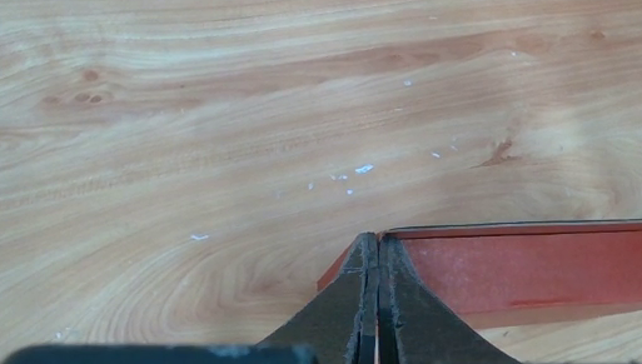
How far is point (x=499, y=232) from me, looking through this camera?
6.4in
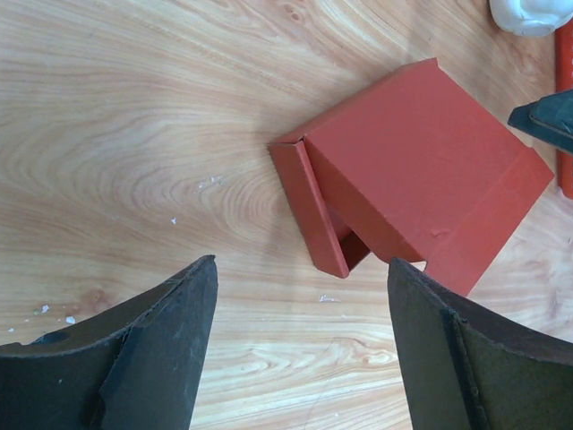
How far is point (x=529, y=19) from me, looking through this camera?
11.6in
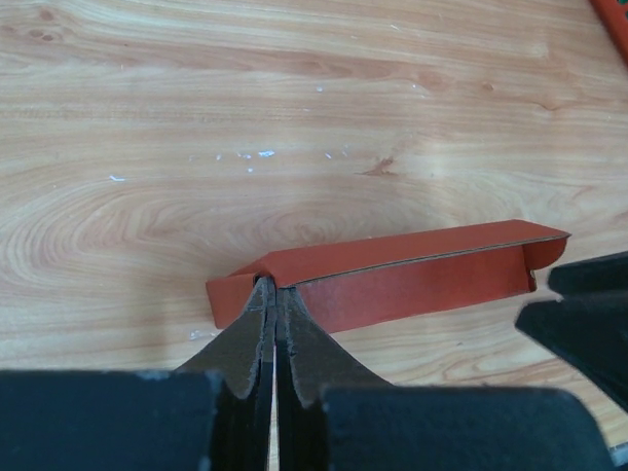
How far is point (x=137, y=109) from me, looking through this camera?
8.5in
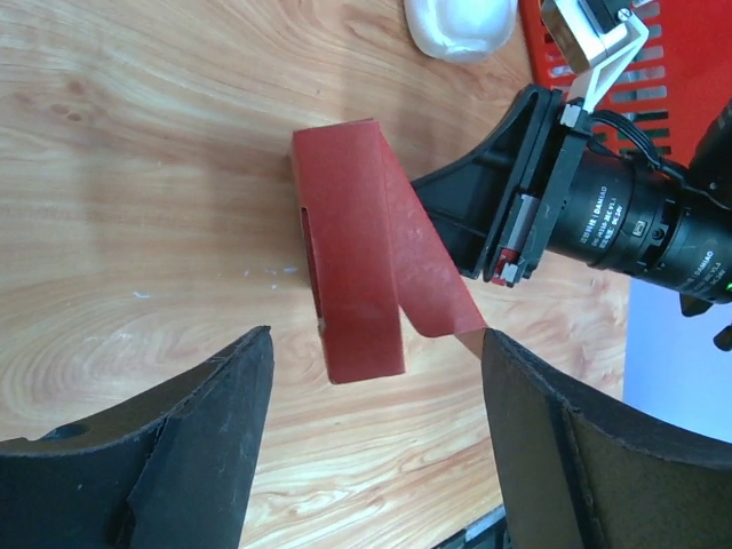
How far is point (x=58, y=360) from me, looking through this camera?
7.6in
